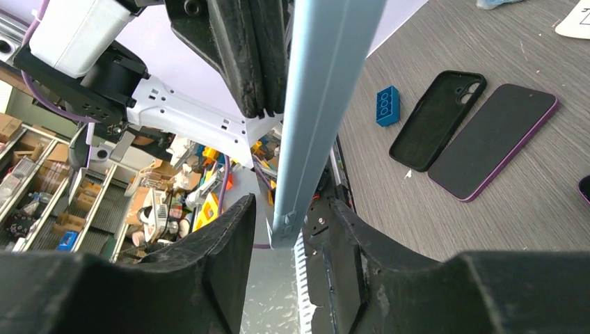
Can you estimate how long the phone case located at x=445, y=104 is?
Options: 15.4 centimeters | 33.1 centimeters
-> 15.4 centimeters
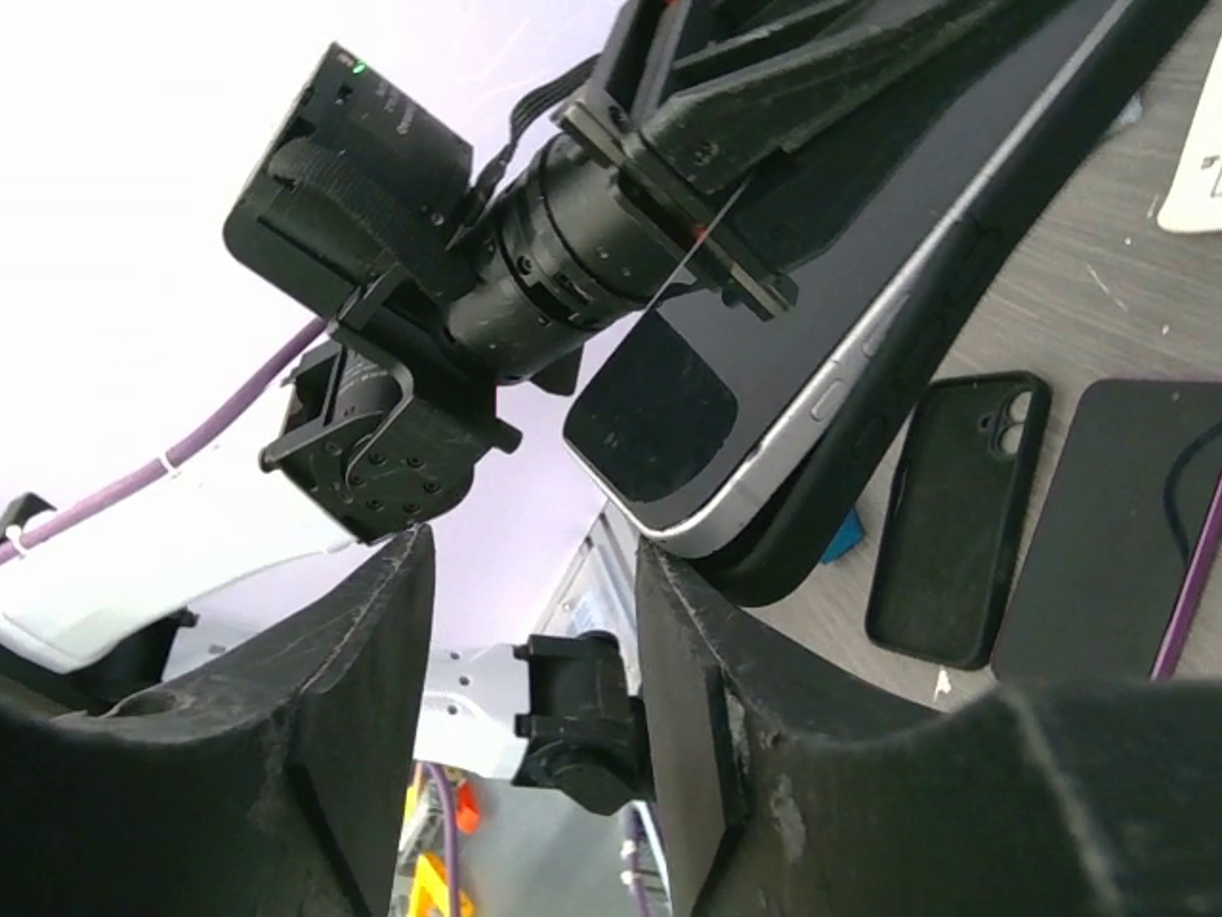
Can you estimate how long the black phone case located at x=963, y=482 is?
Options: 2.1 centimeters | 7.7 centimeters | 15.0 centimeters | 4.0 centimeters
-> 15.0 centimeters
